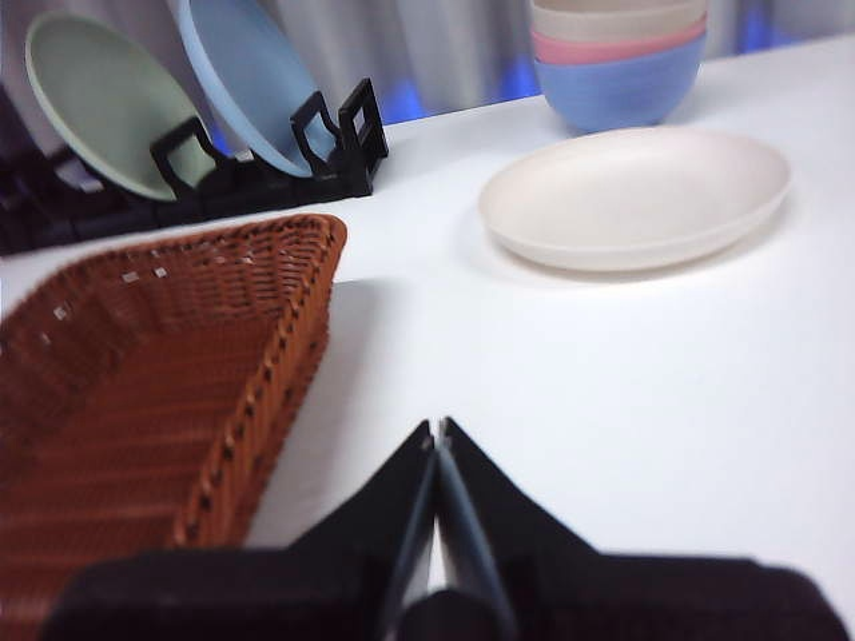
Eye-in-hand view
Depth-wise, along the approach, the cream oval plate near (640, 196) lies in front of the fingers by 33.8 cm.
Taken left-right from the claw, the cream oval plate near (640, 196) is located 14.7 cm to the right.
